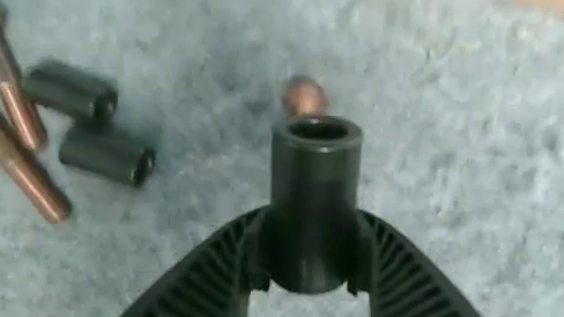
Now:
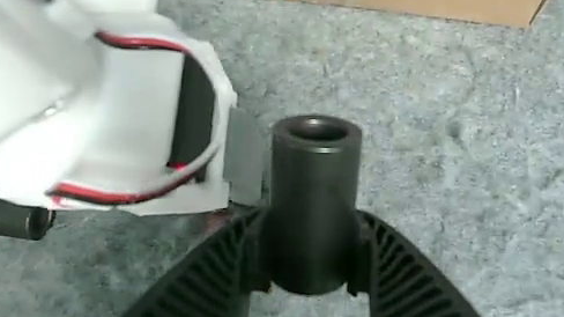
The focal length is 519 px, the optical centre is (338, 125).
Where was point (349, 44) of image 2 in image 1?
[456, 29]
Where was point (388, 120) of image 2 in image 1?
[486, 119]
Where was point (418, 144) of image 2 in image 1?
[513, 149]
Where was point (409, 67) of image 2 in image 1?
[516, 64]
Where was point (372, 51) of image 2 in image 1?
[479, 41]
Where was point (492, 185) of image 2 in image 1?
out of view
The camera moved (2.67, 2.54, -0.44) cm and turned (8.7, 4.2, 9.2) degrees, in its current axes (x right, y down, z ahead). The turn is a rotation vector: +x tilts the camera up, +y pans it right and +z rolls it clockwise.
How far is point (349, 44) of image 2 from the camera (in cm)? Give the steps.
In image 1: (456, 29)
Lens distortion: small
With the camera's turn undone = (456, 29) rotated by (-8.7, -4.2, -9.2) degrees = (405, 95)
Shift in x = 405 - 349 = 56 px
Pixels from centre = 405 - 338 = 67 px
Depth = (focal length × move right - pixels from centre × move ahead) / shift = (519 × 2.67 - 67 × (-0.44)) / 56 = (1385.73 - (-29.48)) / 56 = 1415.21 / 56 = 25.3 cm
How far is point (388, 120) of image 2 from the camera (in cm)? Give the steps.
In image 1: (486, 119)
Lens distortion: small
With the camera's turn undone = (486, 119) rotated by (-8.7, -4.2, -9.2) degrees = (450, 177)
Shift in x = 450 - 388 = 62 px
Pixels from centre = 450 - 338 = 112 px
Depth = (focal length × move right - pixels from centre × move ahead) / shift = (519 × 2.67 - 112 × (-0.44)) / 62 = (1385.73 - (-49.28)) / 62 = 1435.01 / 62 = 23.1 cm
